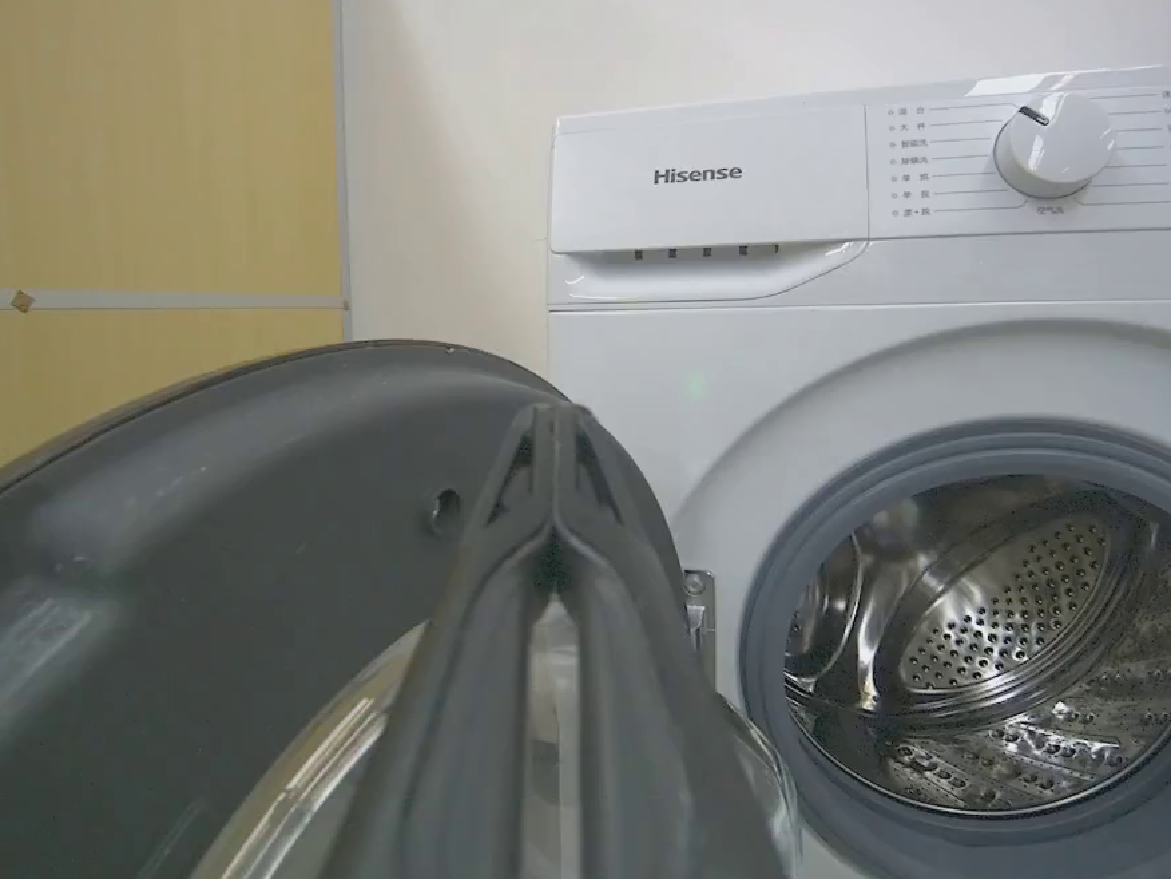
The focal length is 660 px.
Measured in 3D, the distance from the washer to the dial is 0.115 m.
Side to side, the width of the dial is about 0.065 m.
